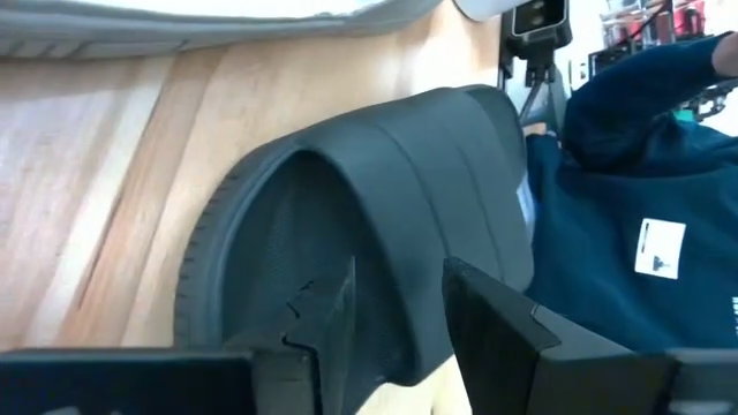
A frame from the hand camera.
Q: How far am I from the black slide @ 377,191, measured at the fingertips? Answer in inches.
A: approx 1 inch
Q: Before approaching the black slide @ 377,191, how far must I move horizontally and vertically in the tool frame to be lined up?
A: left by 0.8 cm, then up by 2.1 cm
